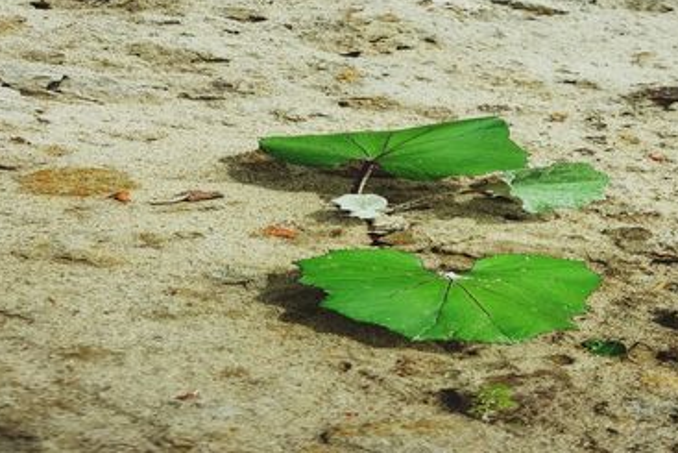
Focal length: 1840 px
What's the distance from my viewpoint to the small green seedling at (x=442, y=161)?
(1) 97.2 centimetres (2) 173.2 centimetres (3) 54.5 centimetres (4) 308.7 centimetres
(3) 54.5 centimetres
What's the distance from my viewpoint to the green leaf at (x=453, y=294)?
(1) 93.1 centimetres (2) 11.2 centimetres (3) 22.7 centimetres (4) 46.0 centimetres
(4) 46.0 centimetres
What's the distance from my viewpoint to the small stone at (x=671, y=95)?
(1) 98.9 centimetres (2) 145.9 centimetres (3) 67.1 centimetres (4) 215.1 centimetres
(3) 67.1 centimetres
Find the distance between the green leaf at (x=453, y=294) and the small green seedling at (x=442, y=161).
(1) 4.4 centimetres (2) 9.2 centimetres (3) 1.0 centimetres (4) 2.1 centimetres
(2) 9.2 centimetres
